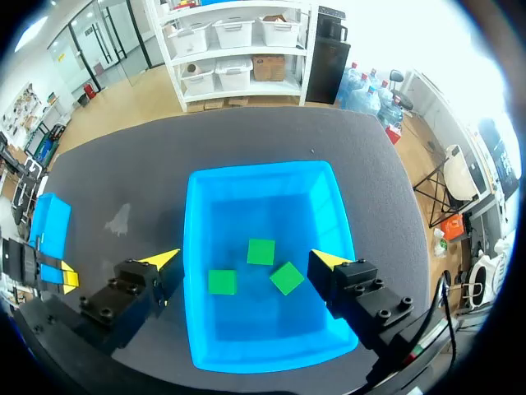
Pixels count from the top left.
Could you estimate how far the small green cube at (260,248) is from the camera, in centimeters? 19.0
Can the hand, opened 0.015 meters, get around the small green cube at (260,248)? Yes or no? no
